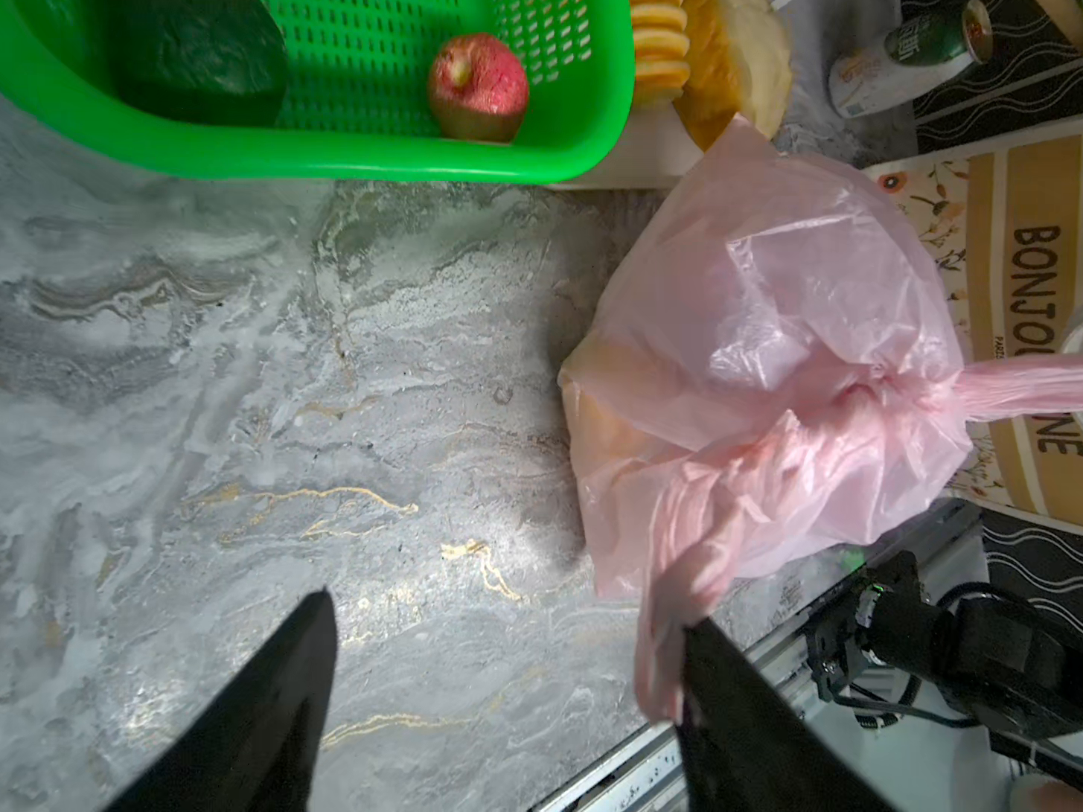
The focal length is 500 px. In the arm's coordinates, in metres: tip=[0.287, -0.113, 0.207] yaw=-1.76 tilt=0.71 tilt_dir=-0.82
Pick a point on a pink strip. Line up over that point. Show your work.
Pink strip: at (657, 654)
Where the gripper would land: (327, 470)
Error right in the picture ≈ 0.023 m
Error up in the picture ≈ -0.003 m
Picture right, in the arm's axes = (cos(yaw), sin(yaw)) = (cos(-1.76), sin(-1.76)) = (-0.188, -0.982)
Picture up, in the arm's axes = (-sin(yaw), cos(yaw)) = (0.982, -0.188)
Move = error right × picture right + error up × picture up = 0.023 × (-0.188, -0.982) + (-0.003) × (0.982, -0.188) = (-0.007, -0.022) m
Target = tip + move = (0.287, -0.113) + (-0.007, -0.022) = (0.280, -0.135) m
Length of the move = √((-0.007)² + (-0.022)²) = 0.023 m
Lined up before moving (within 0.02 m)? 0.023 ≥ 0.02, so no
